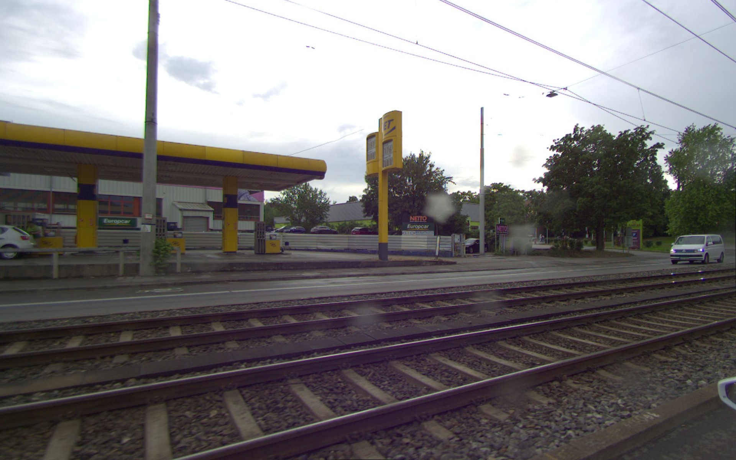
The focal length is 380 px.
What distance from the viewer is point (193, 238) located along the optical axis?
2763 centimetres

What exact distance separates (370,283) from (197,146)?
36.4ft

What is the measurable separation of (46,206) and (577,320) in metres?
42.5

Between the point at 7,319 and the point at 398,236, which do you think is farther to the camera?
the point at 398,236

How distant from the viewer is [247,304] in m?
8.41

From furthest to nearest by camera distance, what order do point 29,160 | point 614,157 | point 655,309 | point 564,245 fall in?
point 564,245 → point 614,157 → point 29,160 → point 655,309

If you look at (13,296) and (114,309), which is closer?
(114,309)

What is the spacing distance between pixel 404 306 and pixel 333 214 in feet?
231

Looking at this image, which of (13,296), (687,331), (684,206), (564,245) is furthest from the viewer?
(684,206)

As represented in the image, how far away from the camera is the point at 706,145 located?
51.6m

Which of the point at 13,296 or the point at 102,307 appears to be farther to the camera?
the point at 13,296

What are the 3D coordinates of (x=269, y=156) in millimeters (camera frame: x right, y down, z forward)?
(-5408, -3931, 20194)

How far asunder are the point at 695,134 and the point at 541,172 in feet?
89.3

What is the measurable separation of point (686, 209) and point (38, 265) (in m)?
67.8

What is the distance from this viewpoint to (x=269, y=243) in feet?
78.9

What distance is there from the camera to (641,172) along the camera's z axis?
32914mm

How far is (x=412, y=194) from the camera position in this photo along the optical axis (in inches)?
1957

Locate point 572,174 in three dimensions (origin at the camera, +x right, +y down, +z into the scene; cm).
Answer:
(1898, -521, 3551)

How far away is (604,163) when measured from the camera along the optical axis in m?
32.7

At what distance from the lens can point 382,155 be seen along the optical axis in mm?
21291

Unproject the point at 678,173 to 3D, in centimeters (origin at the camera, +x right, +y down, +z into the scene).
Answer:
(4575, -844, 5614)

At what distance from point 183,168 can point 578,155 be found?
32.8 metres

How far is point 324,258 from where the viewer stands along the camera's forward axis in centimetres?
2176
